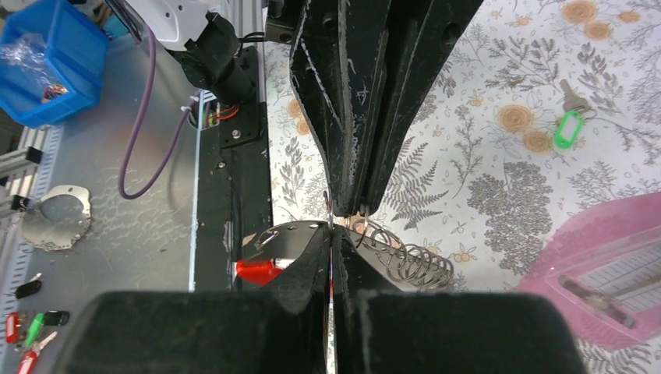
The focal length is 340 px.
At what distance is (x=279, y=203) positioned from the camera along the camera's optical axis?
47.3 centimetres

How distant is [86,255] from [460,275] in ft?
1.876

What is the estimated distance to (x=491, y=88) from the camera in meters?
0.443

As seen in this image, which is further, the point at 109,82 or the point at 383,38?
the point at 109,82

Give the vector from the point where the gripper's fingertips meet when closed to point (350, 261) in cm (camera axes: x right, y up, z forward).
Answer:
(0.6, -0.3, -5.0)

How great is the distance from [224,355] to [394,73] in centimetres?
12.5

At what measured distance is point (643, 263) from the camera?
0.209m

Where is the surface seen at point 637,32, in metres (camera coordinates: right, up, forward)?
(0.375, 0.196, 0.413)

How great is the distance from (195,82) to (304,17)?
0.403 metres

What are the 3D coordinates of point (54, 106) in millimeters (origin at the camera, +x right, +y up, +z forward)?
(-541, 164, 647)

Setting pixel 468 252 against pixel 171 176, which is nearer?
pixel 468 252

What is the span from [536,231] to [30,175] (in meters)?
0.886

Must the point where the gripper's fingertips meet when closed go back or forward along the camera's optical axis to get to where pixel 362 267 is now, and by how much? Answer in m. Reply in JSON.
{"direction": "back", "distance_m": 0.054}

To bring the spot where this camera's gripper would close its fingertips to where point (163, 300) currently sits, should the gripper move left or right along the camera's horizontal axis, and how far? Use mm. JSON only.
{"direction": "left", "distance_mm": 16}

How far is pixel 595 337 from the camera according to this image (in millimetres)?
302

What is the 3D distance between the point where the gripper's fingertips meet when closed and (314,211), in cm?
30.4

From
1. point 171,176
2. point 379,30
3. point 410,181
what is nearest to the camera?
point 379,30

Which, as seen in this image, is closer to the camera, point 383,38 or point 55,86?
point 383,38

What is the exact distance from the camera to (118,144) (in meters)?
0.623

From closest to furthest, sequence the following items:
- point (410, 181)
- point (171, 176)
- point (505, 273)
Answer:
1. point (505, 273)
2. point (410, 181)
3. point (171, 176)

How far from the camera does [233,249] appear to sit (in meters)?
0.466

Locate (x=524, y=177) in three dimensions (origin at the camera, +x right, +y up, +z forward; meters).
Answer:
(0.222, 0.016, 0.389)

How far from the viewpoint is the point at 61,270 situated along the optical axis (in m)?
0.549

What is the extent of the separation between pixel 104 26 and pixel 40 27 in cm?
11.4

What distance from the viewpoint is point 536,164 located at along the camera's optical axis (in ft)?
1.280

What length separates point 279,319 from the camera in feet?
0.122

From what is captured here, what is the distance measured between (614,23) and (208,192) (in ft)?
1.959
